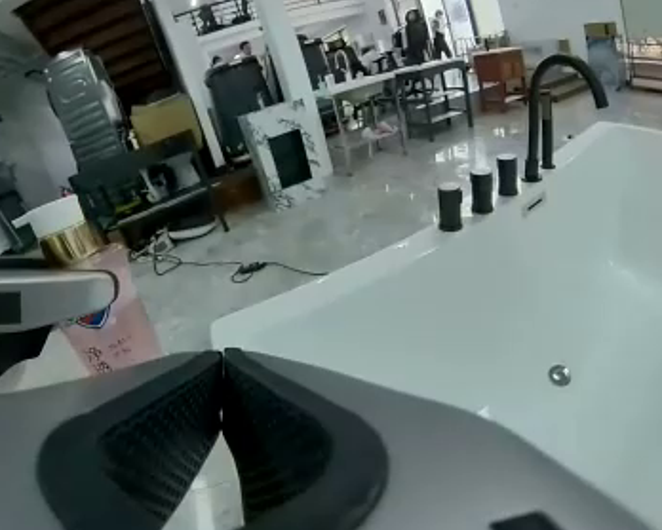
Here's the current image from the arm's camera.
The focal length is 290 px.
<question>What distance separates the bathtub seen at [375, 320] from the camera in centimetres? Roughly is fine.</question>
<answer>49 centimetres.</answer>
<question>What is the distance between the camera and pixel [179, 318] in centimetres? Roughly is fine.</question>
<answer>133 centimetres.</answer>
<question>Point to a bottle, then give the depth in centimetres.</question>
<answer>[94, 321], 15 centimetres</answer>
